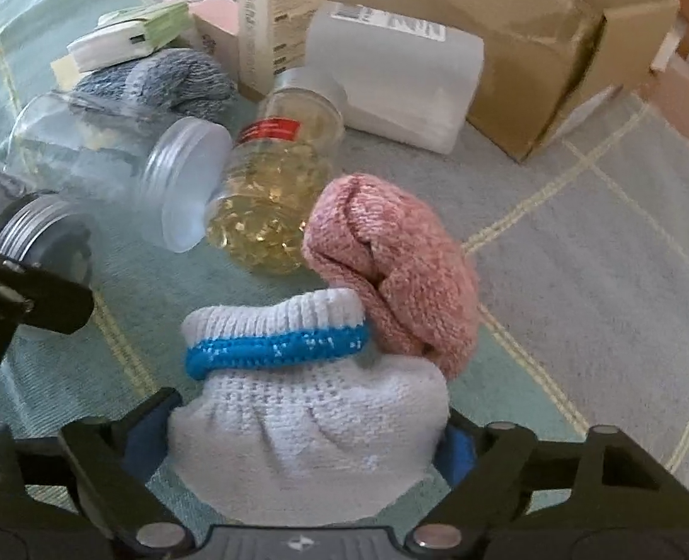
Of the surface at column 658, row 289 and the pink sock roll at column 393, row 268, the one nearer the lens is the pink sock roll at column 393, row 268.
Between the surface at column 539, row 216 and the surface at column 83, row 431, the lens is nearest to the surface at column 83, row 431.
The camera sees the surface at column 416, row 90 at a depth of 203mm.
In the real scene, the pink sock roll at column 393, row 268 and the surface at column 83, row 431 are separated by 81mm, point to point.
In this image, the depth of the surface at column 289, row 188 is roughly 159mm.
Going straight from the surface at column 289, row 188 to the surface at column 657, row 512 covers 141mm.
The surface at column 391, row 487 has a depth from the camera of 107mm.
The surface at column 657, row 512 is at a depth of 54mm.
